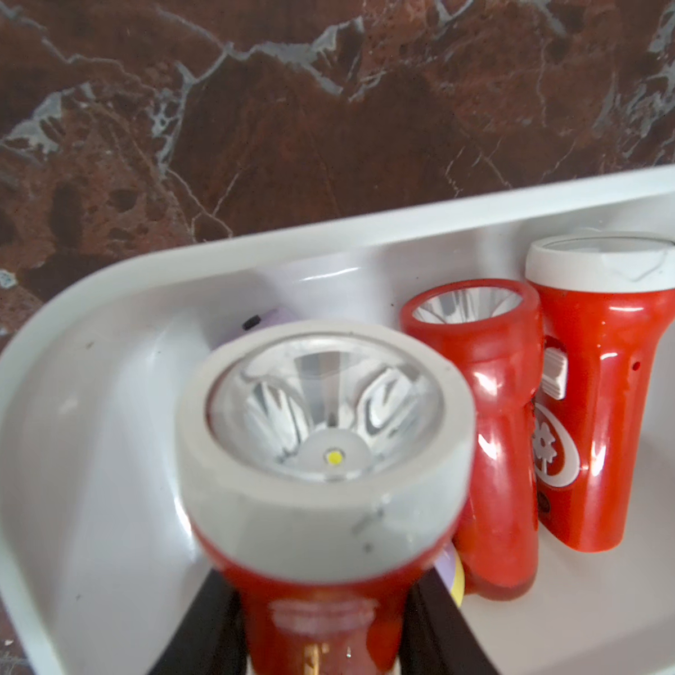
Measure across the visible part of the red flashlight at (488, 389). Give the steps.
Actual size: about 11.8 cm
Edge pixels: (462, 282), (534, 576)
Apparent size = sqrt((534 - 462)^2 + (576 - 282)^2) = 303 px
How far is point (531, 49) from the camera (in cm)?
13.9
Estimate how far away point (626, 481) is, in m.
0.15
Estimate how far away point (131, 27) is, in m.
0.12
